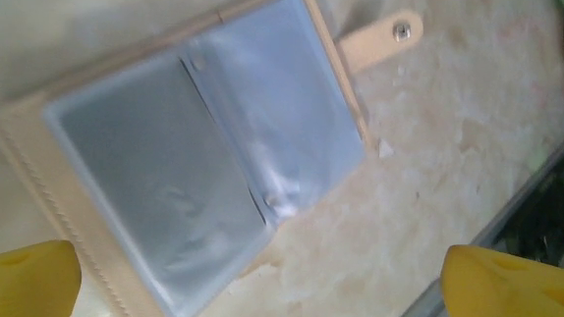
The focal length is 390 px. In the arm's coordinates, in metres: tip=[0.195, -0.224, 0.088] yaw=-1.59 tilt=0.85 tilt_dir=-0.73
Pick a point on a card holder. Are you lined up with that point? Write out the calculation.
Card holder: pixel (196, 168)
Spot straight below the gripper: (157, 232)
Offset right in the image ~ 0.015 m
Offset up in the image ~ 0.025 m
Image right, in the arm's axes = (cos(yaw), sin(yaw)) = (cos(-1.59), sin(-1.59)) = (-0.019, -1.000)
Image up, in the arm's axes = (-sin(yaw), cos(yaw)) = (1.000, -0.019)
Move = offset right * image right + offset up * image up = 0.015 * (-0.019, -1.000) + 0.025 * (1.000, -0.019) = (0.025, -0.015) m
Target = tip + move = (0.195, -0.224) + (0.025, -0.015) = (0.220, -0.239) m
Length of the move = sqrt(0.025**2 + (-0.015)**2) = 0.029 m
Lined up (within 0.02 m)? 0.029 >= 0.02, so no
